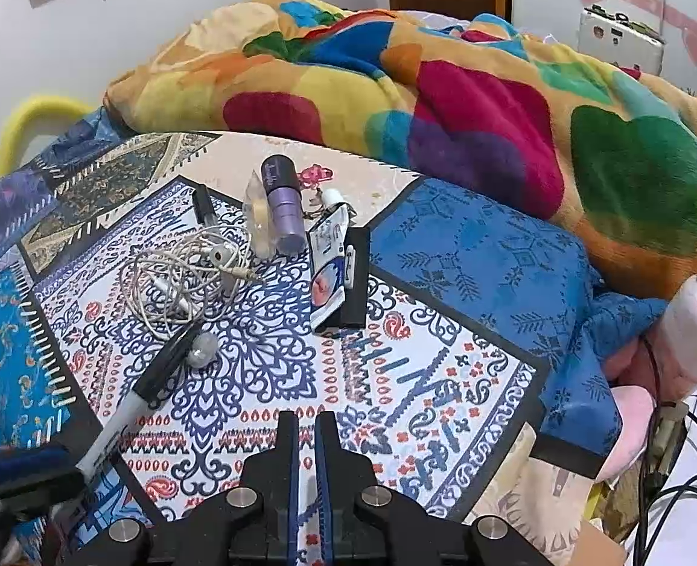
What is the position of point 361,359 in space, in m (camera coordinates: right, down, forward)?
(0.006, 0.036, 0.173)

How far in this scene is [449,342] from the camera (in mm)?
176

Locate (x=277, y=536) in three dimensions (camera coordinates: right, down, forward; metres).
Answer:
(-0.013, 0.052, 0.063)

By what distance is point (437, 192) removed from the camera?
0.842ft

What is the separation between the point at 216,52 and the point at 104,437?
0.59m

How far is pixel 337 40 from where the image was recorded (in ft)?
1.41

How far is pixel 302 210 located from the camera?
229 mm

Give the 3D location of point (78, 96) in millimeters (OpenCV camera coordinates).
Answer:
(-883, -694, 915)

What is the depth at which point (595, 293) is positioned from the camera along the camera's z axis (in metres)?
0.25

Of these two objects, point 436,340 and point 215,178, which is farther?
point 215,178

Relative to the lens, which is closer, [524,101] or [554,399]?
[554,399]

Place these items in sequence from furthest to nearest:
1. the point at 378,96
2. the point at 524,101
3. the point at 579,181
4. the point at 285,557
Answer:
the point at 378,96 → the point at 524,101 → the point at 579,181 → the point at 285,557

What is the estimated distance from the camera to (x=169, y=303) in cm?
20.5

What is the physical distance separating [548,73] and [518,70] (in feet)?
0.11

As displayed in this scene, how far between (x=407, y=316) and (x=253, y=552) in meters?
0.14

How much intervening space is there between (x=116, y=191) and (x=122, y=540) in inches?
13.97

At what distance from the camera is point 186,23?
115.2 centimetres

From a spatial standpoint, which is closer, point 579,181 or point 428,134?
point 579,181

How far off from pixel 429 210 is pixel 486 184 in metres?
0.08

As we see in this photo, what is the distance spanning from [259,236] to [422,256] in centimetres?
9.5

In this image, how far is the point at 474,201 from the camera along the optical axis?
250mm

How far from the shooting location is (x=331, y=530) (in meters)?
0.07

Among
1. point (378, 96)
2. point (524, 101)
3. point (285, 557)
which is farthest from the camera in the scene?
point (378, 96)
